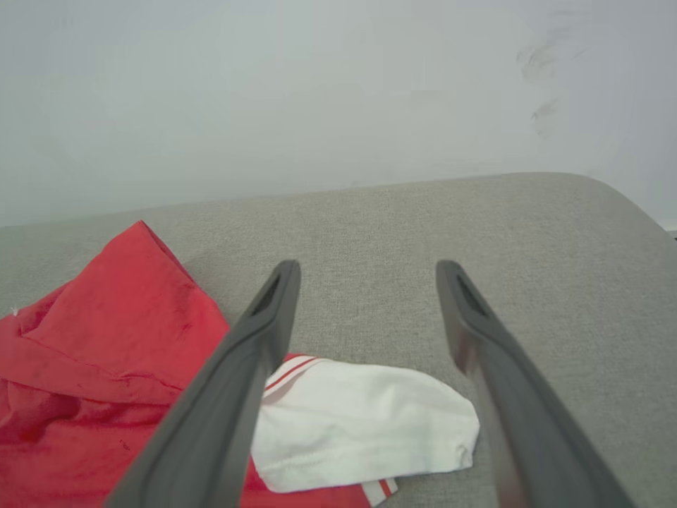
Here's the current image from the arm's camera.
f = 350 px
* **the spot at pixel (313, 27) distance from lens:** 51.7 cm.
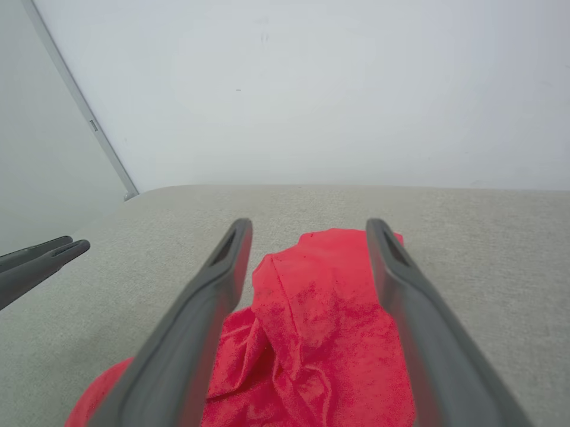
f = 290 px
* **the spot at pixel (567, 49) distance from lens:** 38.6 cm.
